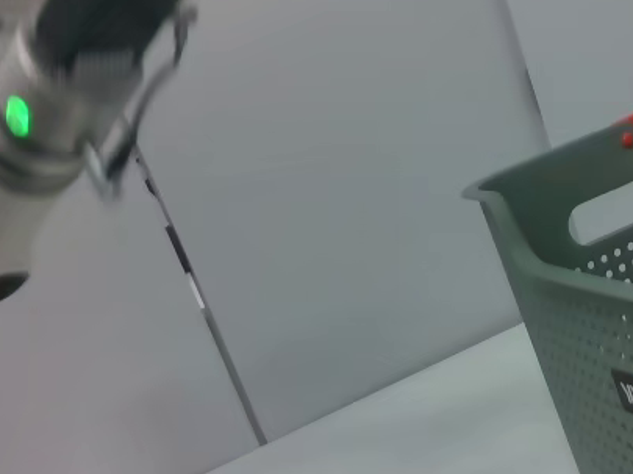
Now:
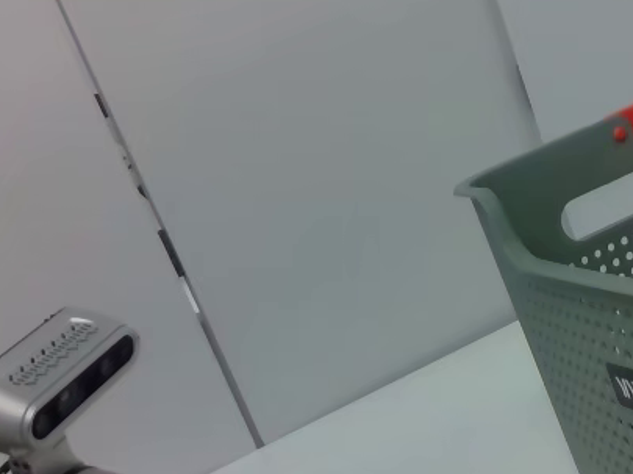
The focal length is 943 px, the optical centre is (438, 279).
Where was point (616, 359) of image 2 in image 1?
[621, 364]
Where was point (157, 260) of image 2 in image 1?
[163, 256]
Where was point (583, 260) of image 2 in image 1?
[589, 265]
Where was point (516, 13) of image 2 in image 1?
[526, 16]
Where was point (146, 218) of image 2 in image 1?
[153, 214]
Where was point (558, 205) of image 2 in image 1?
[566, 210]
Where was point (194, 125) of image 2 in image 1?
[203, 123]
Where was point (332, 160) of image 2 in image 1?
[339, 159]
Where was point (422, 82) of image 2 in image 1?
[431, 83]
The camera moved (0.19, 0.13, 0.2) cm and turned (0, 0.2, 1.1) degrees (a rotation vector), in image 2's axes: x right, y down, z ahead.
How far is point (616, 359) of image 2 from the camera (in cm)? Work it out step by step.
Same point in image 1: (621, 364)
Lens distortion: small
Corrected for the turn = (621, 364) rotated by (0, -0.2, -1.1) degrees = (619, 360)
Parallax in x = 619 - 616 = 3 px, too small to triangulate
Depth ~ 43.0 cm
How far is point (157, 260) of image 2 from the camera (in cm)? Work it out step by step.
Same point in image 1: (163, 256)
Lens distortion: small
Corrected for the turn = (163, 256) rotated by (0, -0.2, -1.1) degrees = (159, 261)
Parallax in x = 159 - 157 = 2 px, too small to triangulate
Depth ~ 84.1 cm
